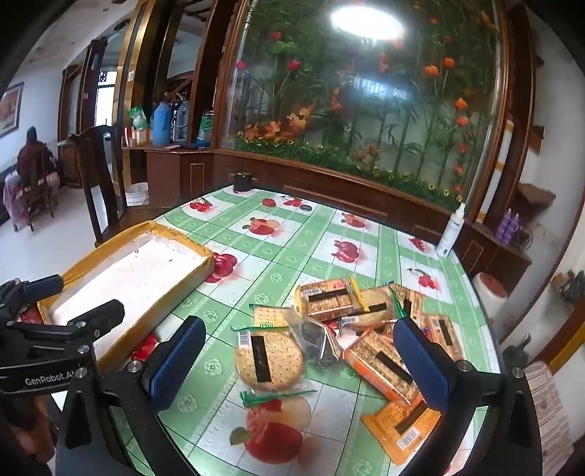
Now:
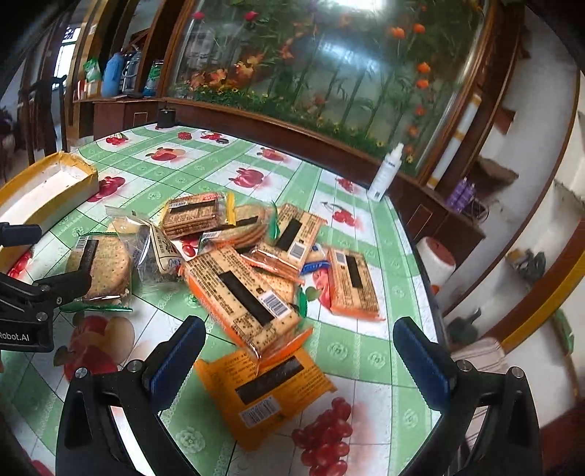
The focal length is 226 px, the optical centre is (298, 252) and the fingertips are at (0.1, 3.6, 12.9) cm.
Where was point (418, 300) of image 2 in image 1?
[486, 345]
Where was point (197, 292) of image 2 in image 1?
[363, 370]
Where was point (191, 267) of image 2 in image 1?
[356, 352]
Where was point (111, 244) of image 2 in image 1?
[277, 339]
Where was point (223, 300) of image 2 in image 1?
[384, 373]
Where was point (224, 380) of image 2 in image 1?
[387, 424]
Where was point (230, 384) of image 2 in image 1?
[391, 425]
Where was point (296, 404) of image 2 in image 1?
[426, 428]
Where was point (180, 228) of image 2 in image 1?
[324, 315]
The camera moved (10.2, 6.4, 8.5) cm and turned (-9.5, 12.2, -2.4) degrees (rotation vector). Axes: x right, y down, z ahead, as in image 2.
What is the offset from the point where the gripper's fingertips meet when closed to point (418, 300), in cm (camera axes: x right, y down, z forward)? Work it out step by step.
Match in image 1: (486, 345)
Lens distortion: too large to triangulate
Depth ≈ 30.7 cm
Right of the camera ≈ 18.5 cm
Down from the camera ≈ 7.5 cm
From the fingertips = (right, down, depth) - fingertips = (18.5, 7.5, 30.7) - (0.1, 3.6, 12.9) = (18.4, 3.9, 17.8) cm
Between the fingers? no
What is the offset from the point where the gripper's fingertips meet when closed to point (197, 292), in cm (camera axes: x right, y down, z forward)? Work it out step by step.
Match in image 1: (363, 370)
Lens distortion: too large to triangulate
Depth ≈ 17.3 cm
Right of the camera ≈ -8.4 cm
Down from the camera ≈ 3.3 cm
From the fingertips = (right, down, depth) - fingertips = (-8.4, 3.3, 17.3) - (0.1, 3.6, 12.9) = (-8.5, -0.3, 4.4) cm
Between the fingers? no
